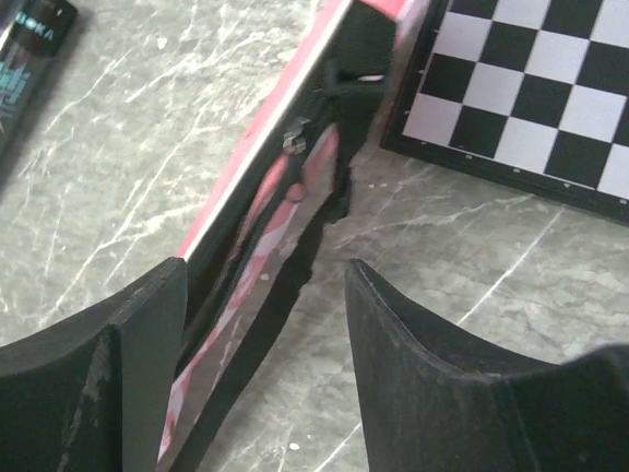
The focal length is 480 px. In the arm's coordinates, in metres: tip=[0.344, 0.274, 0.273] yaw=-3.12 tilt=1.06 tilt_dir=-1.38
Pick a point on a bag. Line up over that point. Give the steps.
Bag: pixel (268, 221)
Spot straight below the gripper: (367, 279)
Error right in the picture ≈ -0.013 m
Error up in the picture ≈ 0.020 m
Picture right, in the arm's axes = (cos(yaw), sin(yaw)) = (cos(-3.12), sin(-3.12)) = (-1.000, -0.022)
Picture up, in the arm's axes = (-sin(yaw), cos(yaw)) = (0.022, -1.000)
Move = error right × picture right + error up × picture up = -0.013 × (-1.000, -0.022) + 0.020 × (0.022, -1.000) = (0.013, -0.020) m
Goal = tip + move = (0.344, 0.274) + (0.013, -0.020) = (0.357, 0.254) m
Length of the move = √(0.013² + (-0.020)²) = 0.024 m
Lined up before the move (within 0.02 m)? 0.024 ≥ 0.02, so no
